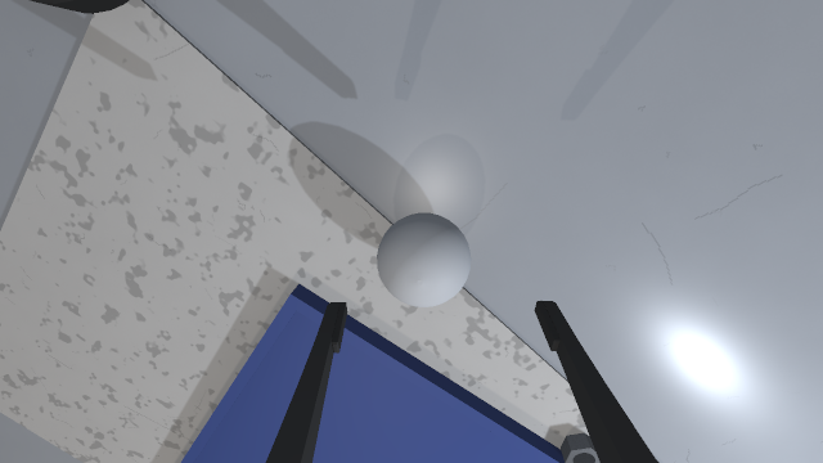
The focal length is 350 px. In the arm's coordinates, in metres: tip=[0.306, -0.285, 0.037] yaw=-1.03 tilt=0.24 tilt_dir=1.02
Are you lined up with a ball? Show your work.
Ball: pixel (423, 260)
Spot straight below the gripper: (442, 276)
Gap right in the image ≈ -0.008 m
Gap up in the image ≈ 0.006 m
Image right, in the arm's axes = (cos(yaw), sin(yaw)) = (cos(-1.03), sin(-1.03)) = (0.515, -0.857)
Image up, in the arm's axes = (-sin(yaw), cos(yaw)) = (0.857, 0.515)
Move = gap right × image right + gap up × image up = -0.008 × (0.515, -0.857) + 0.006 × (0.857, 0.515) = (0.001, 0.010) m
Target = tip + move = (0.306, -0.285) + (0.001, 0.010) = (0.307, -0.275) m
Length of the move = √(0.001² + 0.010²) = 0.010 m
Lined up (within 0.02 m)? 0.010 < 0.02, so yes
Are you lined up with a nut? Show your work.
Nut: pixel (576, 446)
Spot straight below the gripper: (442, 276)
Gap right in the image ≈ 0.083 m
Gap up in the image ≈ -0.128 m
Image right, in the arm's axes = (cos(yaw), sin(yaw)) = (cos(-1.03), sin(-1.03)) = (0.515, -0.857)
Image up, in the arm's axes = (-sin(yaw), cos(yaw)) = (0.857, 0.515)
Move = gap right × image right + gap up × image up = 0.083 × (0.515, -0.857) + (-0.128) × (0.857, 0.515) = (-0.067, -0.137) m
Target = tip + move = (0.306, -0.285) + (-0.067, -0.137) = (0.239, -0.422) m
Length of the move = √((-0.067)² + (-0.137)²) = 0.153 m
Lined up (within 0.02 m)? 0.153 ≥ 0.02, so no
